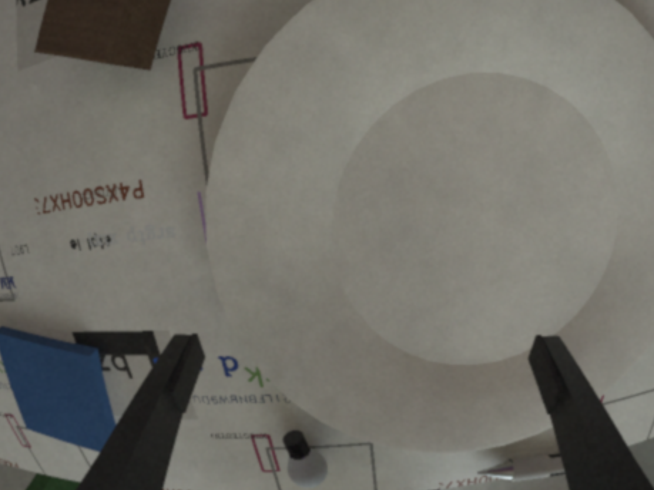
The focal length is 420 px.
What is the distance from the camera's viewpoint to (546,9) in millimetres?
135

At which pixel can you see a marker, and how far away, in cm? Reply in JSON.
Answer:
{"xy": [527, 467], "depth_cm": 20.8}

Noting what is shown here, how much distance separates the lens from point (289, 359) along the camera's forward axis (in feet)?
0.609

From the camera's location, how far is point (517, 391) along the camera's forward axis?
7.55 inches

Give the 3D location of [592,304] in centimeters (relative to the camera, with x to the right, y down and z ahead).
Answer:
(13.2, 3.0, 18.1)

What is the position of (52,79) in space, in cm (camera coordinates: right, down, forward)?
(-13.4, -7.8, 16.3)

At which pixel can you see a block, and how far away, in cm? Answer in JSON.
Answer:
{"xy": [104, 12], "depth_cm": 12.0}

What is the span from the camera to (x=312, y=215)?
0.564 ft

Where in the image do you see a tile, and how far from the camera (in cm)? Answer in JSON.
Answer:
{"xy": [57, 388], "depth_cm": 20.8}

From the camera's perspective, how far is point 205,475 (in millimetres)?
233

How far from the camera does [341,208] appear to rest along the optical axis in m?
0.173

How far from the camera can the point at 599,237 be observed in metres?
0.171

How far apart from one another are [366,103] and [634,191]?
5.21 inches

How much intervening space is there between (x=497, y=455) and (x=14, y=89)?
338 millimetres

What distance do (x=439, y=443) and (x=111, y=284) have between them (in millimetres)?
186

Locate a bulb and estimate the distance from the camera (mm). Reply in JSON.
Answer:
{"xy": [304, 460], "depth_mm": 202}

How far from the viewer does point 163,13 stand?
0.491 ft

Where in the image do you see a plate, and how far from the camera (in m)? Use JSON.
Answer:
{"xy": [452, 197], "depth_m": 0.169}
